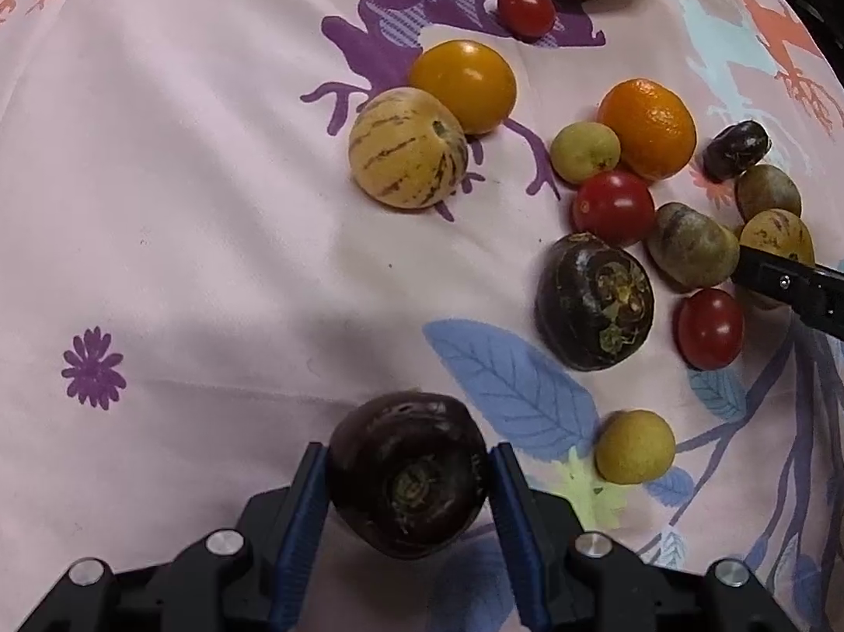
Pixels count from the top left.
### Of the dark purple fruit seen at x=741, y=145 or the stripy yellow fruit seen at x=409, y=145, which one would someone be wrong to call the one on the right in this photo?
the stripy yellow fruit

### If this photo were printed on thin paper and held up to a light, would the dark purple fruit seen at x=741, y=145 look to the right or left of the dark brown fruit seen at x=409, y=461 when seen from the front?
right

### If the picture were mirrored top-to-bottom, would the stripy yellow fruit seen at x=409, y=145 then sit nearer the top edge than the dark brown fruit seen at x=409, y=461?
no

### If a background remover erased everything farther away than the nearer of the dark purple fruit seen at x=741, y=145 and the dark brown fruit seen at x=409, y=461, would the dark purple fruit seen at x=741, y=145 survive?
no

